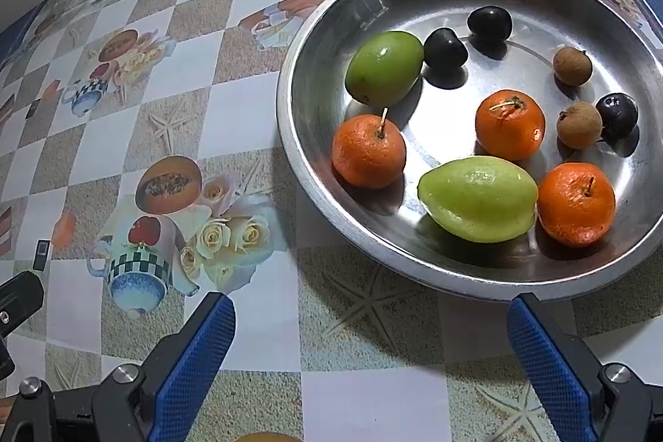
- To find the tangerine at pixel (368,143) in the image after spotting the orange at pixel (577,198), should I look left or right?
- Left.
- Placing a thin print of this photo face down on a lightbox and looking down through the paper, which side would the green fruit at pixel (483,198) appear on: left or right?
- Left.
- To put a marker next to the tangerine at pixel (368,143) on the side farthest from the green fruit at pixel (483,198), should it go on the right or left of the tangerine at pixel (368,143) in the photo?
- Left.
